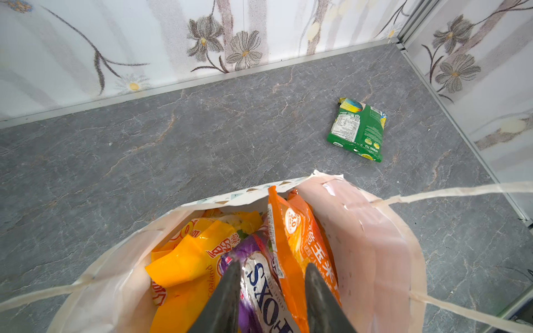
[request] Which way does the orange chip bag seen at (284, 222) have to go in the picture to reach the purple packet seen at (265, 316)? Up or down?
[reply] Down
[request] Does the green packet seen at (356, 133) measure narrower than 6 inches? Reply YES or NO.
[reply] YES
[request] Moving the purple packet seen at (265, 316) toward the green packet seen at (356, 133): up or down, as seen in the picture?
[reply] Up
